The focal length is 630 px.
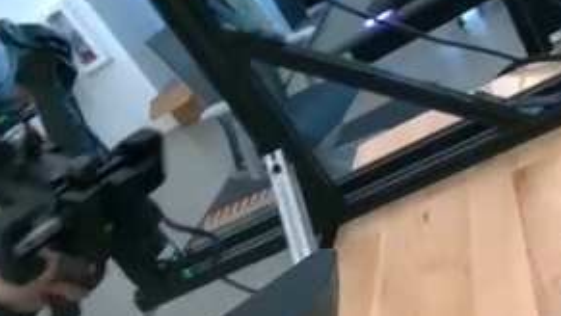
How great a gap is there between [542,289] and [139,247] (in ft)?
1.594

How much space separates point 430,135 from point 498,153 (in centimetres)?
8.8

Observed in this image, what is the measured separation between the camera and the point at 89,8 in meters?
5.480

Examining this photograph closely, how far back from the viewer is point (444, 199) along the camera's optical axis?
58.6 cm

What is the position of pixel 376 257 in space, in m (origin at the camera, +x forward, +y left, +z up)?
(0.574, -0.090, -0.092)

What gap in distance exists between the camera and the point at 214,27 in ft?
1.968

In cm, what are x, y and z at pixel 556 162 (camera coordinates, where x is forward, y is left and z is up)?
(52.3, -24.4, -0.4)

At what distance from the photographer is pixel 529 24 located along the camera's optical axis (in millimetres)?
1031

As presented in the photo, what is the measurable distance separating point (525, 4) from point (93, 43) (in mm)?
4988

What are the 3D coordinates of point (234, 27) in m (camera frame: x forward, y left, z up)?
(0.601, 0.040, 0.121)

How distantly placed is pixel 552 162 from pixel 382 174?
0.201 metres

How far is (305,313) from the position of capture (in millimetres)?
79

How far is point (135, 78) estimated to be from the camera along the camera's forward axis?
5.670 m

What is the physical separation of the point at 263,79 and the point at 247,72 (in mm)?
19

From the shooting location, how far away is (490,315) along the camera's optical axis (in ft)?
1.376

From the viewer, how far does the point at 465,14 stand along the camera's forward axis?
3.406 feet

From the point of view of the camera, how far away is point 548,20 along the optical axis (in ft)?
3.357
